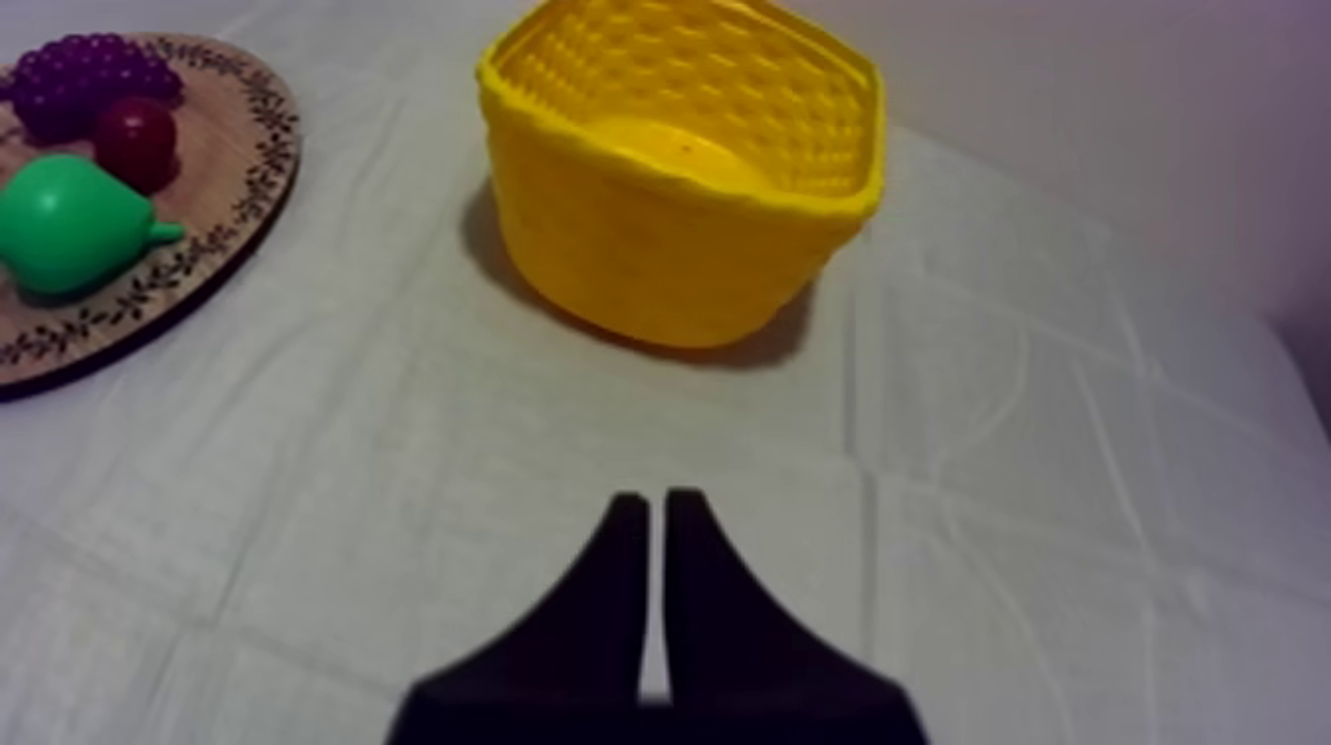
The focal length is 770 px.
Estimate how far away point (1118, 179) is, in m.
0.601
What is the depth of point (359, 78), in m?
0.431
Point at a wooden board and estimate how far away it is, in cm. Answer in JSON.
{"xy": [238, 123], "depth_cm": 36.0}
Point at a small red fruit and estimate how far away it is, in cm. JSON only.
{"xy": [135, 125], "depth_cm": 29.6}
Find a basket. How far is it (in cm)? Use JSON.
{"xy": [686, 117], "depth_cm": 47.1}
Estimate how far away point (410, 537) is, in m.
0.263
